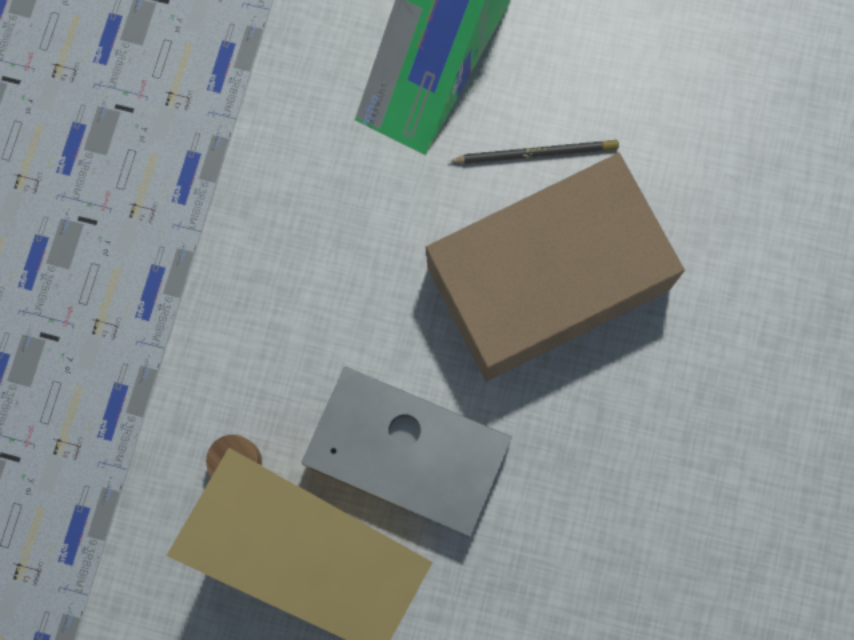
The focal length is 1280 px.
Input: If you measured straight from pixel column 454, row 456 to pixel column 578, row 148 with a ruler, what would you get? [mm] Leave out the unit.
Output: 239
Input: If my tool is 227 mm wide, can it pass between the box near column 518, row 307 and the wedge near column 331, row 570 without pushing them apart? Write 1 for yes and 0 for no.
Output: 0
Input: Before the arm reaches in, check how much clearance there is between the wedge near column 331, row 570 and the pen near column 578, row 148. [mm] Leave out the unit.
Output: 252
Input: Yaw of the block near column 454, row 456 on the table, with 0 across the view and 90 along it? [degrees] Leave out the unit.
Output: 23
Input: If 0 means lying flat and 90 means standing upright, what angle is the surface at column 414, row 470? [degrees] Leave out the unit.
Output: 0
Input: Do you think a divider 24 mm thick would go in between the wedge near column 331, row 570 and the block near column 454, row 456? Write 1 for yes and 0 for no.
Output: 0
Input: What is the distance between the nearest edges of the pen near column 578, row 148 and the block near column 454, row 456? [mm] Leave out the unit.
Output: 167
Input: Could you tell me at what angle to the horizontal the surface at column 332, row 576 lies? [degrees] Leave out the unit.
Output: 47
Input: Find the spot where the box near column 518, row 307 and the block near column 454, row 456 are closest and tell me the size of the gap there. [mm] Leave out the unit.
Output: 31
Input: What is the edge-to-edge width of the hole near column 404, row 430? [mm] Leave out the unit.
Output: 22
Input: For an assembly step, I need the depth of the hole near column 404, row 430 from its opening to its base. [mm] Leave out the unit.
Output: 16
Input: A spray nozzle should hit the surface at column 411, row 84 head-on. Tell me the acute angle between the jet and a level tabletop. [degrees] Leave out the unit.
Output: 46
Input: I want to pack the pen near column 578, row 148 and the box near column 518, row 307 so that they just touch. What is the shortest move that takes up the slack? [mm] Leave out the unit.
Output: 20
